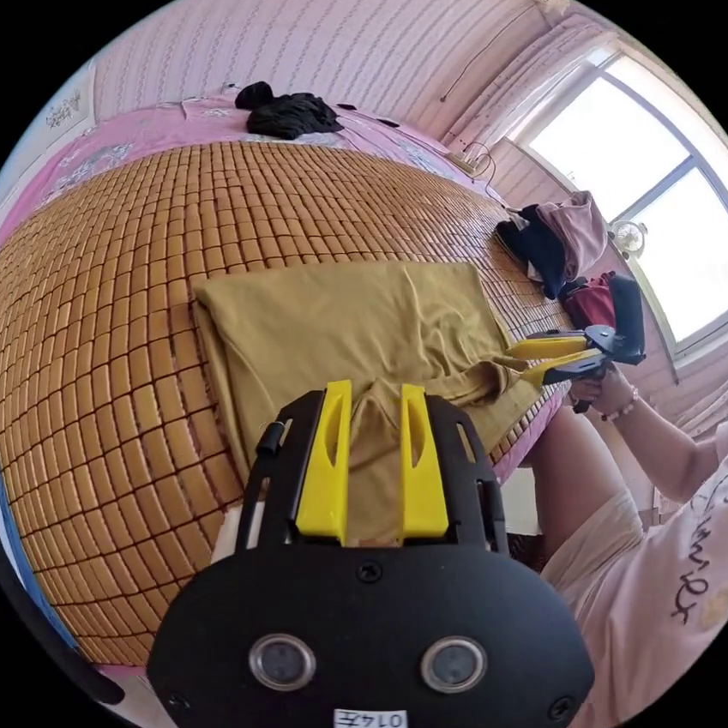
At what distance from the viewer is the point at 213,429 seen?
0.180m

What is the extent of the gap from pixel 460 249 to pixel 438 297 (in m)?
0.230

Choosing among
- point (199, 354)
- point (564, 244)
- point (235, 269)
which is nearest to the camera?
point (199, 354)

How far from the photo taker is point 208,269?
24.0 centimetres

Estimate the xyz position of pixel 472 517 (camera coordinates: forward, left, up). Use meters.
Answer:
(0.057, -0.031, -0.044)

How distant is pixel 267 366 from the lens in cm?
21.9

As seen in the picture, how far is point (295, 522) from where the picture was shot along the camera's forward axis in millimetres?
59

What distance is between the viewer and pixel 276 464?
0.075 m

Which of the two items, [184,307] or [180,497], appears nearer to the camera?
[180,497]

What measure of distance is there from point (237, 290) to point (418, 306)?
238 mm

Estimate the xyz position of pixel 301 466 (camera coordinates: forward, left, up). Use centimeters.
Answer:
(7.4, 2.1, -3.4)

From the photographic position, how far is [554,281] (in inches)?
22.94

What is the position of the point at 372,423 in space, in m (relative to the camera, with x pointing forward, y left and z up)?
(0.234, -0.008, -0.058)

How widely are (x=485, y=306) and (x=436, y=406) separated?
39.9 cm

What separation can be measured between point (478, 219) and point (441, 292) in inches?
22.08

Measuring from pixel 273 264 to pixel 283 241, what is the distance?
0.049m

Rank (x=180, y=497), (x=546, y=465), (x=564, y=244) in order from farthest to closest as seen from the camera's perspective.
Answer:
1. (x=564, y=244)
2. (x=546, y=465)
3. (x=180, y=497)

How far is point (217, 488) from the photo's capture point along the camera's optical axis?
16.1 cm

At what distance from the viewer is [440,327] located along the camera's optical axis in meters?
0.341

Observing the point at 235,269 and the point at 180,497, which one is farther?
the point at 235,269

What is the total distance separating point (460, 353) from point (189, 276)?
1.199 feet

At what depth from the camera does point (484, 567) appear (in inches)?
1.57

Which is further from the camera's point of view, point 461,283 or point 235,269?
point 461,283
